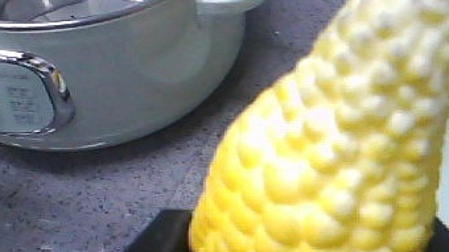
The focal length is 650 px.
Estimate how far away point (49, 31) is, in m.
0.370
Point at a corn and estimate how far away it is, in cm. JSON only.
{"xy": [313, 220], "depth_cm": 9.3}
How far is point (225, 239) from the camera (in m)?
0.100
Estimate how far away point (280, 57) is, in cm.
54.6
